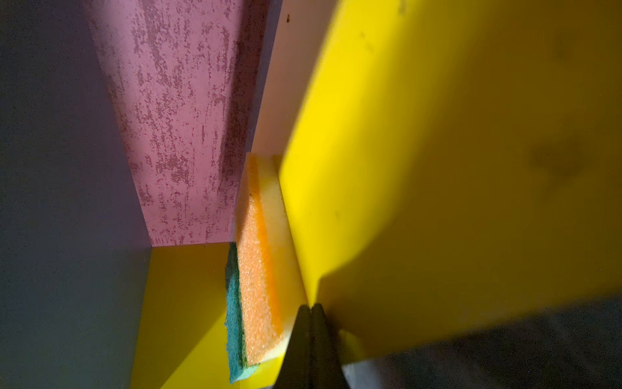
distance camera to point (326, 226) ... 9 cm
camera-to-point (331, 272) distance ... 9 cm
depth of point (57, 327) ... 13 cm
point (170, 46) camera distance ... 27 cm
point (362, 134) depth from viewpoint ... 7 cm
